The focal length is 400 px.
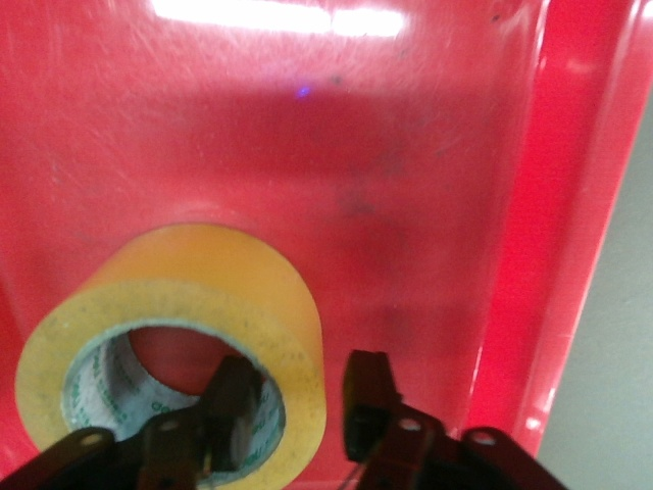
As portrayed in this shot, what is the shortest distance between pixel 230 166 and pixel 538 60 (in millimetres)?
122

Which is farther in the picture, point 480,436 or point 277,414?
point 277,414

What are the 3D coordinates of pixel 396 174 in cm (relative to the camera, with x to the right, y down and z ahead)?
(2.7, -2.9, 16.0)

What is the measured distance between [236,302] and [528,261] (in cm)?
11.9

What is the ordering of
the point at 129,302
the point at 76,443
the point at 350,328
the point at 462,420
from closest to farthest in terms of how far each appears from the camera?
the point at 76,443
the point at 129,302
the point at 350,328
the point at 462,420

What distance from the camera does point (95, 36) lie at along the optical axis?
135 millimetres

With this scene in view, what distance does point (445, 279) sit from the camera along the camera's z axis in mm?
180

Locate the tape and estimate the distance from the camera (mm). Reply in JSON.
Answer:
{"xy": [204, 296], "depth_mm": 125}

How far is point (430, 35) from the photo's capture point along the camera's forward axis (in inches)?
5.52

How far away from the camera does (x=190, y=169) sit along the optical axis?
0.15 metres

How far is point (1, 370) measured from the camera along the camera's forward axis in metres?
0.18

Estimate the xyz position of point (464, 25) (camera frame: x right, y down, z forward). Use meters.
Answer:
(0.048, -0.079, 0.139)

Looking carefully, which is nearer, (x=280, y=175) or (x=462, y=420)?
(x=280, y=175)

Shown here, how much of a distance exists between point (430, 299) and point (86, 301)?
13.8 centimetres

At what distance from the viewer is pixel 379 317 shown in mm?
187

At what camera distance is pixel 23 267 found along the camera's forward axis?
0.17m

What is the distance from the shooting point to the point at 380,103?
0.15 m

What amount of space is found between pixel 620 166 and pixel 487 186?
4.5 centimetres
